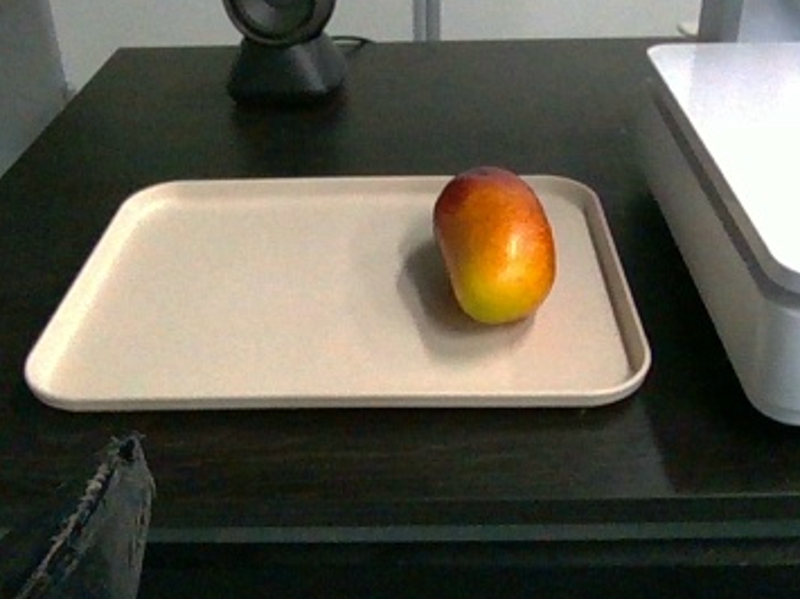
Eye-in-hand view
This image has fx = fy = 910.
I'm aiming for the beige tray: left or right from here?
left
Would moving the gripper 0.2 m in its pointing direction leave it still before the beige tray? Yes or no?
Yes
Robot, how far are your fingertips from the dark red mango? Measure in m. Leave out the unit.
0.357
